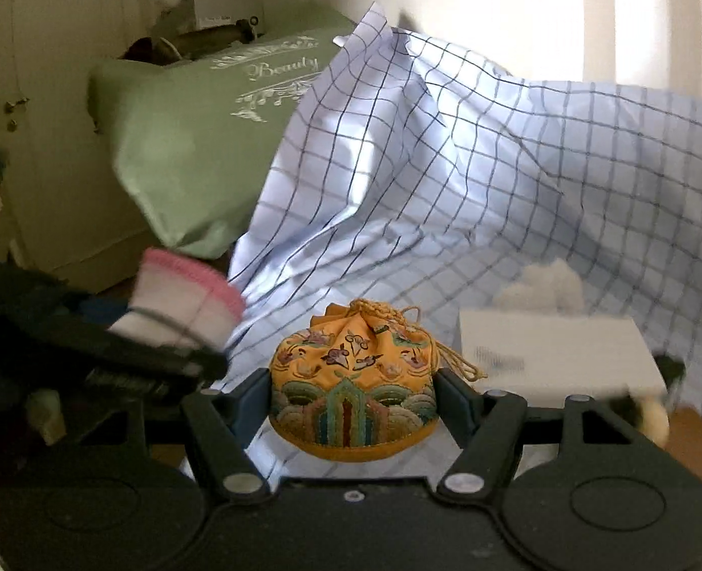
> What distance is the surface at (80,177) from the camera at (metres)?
0.92 m
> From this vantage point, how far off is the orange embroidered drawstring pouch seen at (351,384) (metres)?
0.11 m
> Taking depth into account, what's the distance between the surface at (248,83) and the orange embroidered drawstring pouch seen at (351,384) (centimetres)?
43 cm
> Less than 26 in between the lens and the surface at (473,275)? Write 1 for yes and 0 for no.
1
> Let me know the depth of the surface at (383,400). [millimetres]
108 mm
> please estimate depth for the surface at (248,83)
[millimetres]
410 mm
